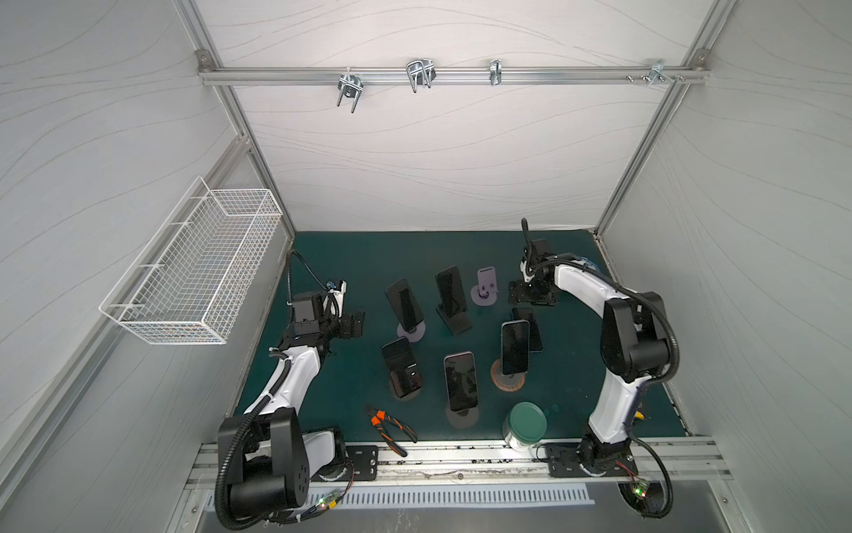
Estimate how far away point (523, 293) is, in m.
0.893
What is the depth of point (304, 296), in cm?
69.3
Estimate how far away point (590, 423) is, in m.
0.674
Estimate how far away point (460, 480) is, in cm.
73.1
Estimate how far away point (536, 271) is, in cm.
74.4
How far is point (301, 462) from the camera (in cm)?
44.3
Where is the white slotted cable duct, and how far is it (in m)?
(535, 494), 0.721 m
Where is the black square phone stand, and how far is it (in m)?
(457, 320), 0.993 m
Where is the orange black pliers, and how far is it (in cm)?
(379, 417), 81.0 cm
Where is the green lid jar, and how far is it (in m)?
(525, 422), 0.714 m
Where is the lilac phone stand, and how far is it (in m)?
(485, 293), 1.007 m
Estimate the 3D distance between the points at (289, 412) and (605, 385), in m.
0.547
